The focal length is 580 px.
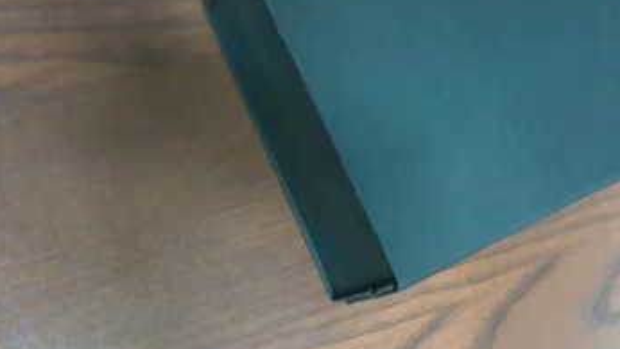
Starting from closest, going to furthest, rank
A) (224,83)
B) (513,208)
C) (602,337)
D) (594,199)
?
(513,208)
(224,83)
(602,337)
(594,199)

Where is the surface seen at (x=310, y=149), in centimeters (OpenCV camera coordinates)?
(0.1, -1.1, 27.2)

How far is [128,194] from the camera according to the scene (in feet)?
1.00

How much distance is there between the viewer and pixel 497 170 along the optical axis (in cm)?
26.0

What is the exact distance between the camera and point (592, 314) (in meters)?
0.36

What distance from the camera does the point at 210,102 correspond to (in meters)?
0.33

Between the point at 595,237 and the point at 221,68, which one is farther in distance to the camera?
the point at 595,237

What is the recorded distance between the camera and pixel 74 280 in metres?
0.29

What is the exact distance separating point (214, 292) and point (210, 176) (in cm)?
6.2

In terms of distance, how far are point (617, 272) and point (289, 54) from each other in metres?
0.27

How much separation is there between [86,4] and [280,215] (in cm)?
15.1

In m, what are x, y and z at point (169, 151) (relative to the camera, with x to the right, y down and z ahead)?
(-0.073, -0.012, 0.315)

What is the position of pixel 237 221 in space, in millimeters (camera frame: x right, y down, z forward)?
(-38, 25, 314)

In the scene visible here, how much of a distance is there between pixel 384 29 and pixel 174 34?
0.13 metres

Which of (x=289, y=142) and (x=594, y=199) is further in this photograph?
(x=594, y=199)

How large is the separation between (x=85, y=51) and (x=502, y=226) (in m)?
0.23

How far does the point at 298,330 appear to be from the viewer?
1.006 ft

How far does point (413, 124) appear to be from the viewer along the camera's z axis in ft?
0.84

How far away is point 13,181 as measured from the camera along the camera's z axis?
0.29 m

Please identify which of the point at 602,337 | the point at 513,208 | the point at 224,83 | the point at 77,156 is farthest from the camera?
the point at 602,337

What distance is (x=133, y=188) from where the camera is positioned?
1.001 feet

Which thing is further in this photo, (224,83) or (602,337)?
(602,337)

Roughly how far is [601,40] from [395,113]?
0.14 metres
